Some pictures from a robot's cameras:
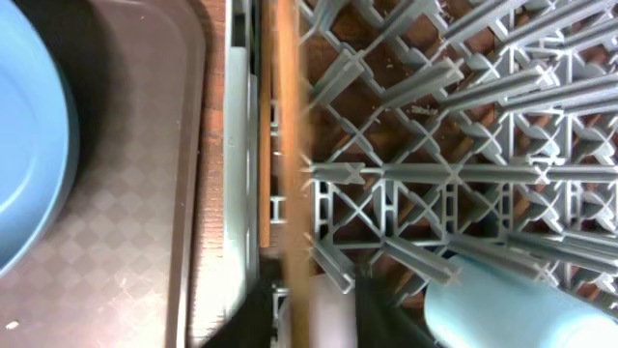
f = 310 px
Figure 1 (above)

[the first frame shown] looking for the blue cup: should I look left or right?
right
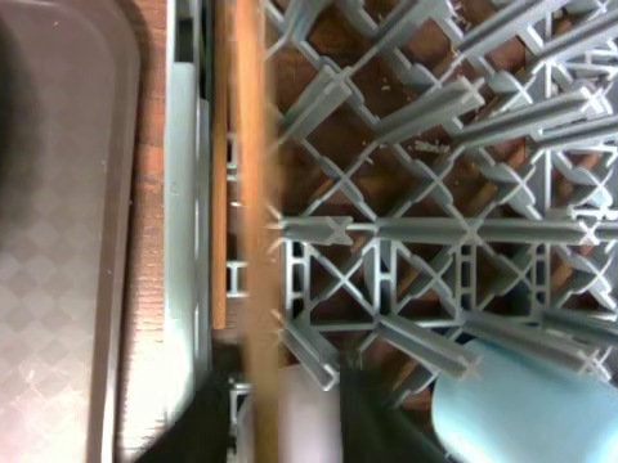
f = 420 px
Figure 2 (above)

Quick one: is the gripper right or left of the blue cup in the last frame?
left
